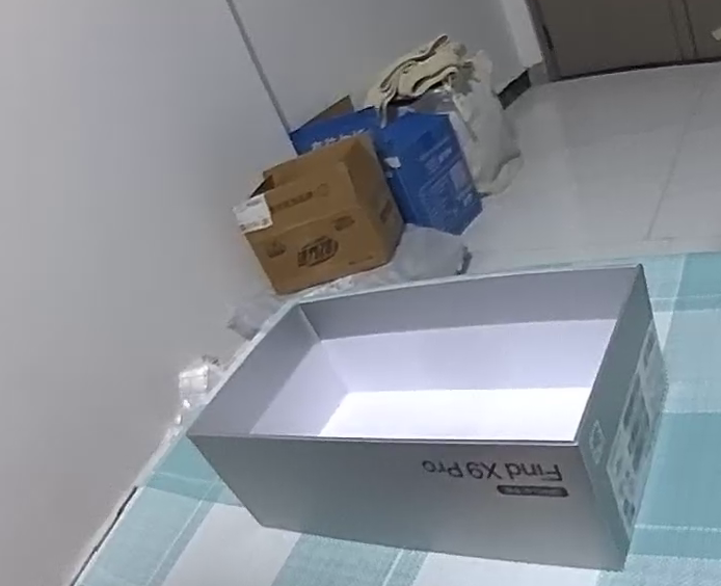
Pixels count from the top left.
[request] Find which of the point at (33, 371) and the point at (621, 7) lies farther from the camera.
[1] the point at (33, 371)
[2] the point at (621, 7)
[reply] 2
[request] Tell me how far into the scene the point at (349, 544) sits, measured from the camera.
[1] 0.8 feet
[2] 0.4 feet
[reply] 1
[request] Can you tell how far the point at (284, 44) is from the camera?
[1] 2.4 feet
[2] 4.9 feet
[3] 1.2 feet
[reply] 2
[request] the camera and the point at (626, 227) more than 3 feet apart?
[1] Yes
[2] No
[reply] 1
[request] what is distance of the point at (397, 8) to the camera
[1] 6.1 feet
[2] 10.8 feet
[reply] 1
